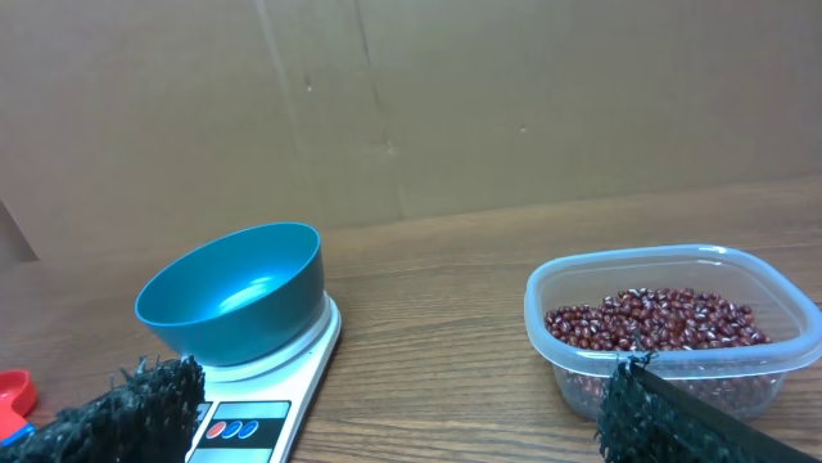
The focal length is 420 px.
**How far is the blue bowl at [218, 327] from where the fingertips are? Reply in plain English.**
Around 26.3cm to the blue bowl.

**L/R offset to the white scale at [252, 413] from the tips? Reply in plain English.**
That's 12.2cm left.

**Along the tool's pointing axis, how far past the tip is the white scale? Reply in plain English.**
Roughly 16.3cm.

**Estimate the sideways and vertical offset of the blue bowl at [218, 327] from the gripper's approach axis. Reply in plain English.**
The alignment correction needed for the blue bowl at [218, 327] in gripper coordinates is 14.3cm left and 12.5cm down.

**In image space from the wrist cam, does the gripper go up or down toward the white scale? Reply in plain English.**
It has to go down to point at the white scale.

